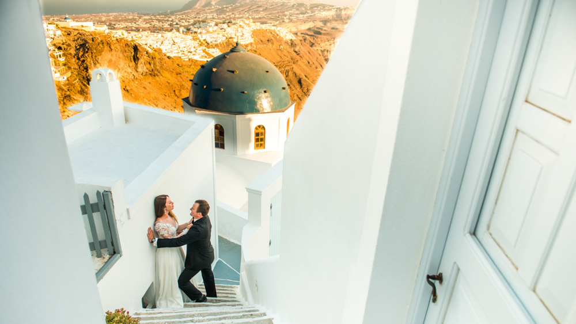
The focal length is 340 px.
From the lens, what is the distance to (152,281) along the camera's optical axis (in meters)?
4.24

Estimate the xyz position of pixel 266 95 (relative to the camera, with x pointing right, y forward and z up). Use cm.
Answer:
(-90, 1420, 277)

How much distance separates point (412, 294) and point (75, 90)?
4043 centimetres

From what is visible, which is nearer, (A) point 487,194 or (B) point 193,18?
(A) point 487,194

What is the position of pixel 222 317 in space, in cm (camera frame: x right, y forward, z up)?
(-65, 339, -156)

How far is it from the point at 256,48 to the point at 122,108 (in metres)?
59.4

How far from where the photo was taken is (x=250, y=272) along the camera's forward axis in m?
5.06

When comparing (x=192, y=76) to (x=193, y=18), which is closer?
(x=192, y=76)

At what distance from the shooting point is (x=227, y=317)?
3383 mm

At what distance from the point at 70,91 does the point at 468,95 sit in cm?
4012

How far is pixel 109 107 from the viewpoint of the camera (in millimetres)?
6684

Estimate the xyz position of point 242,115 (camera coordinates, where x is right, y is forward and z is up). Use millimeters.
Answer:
(-1861, 13797, 1873)

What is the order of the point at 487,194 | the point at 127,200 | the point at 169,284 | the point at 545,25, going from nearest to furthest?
the point at 545,25 → the point at 487,194 → the point at 127,200 → the point at 169,284

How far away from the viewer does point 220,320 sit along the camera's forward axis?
10.3 feet

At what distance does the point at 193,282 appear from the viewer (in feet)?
18.0

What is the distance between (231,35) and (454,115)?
201ft

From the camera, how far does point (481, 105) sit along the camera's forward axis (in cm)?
105

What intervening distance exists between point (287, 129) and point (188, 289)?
10.9 metres

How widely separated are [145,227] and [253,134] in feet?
34.5

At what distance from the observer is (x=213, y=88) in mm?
14195

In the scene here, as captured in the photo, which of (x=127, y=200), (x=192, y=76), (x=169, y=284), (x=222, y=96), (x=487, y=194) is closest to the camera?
(x=487, y=194)

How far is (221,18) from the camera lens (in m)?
62.2

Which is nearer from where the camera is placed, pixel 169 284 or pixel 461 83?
pixel 461 83
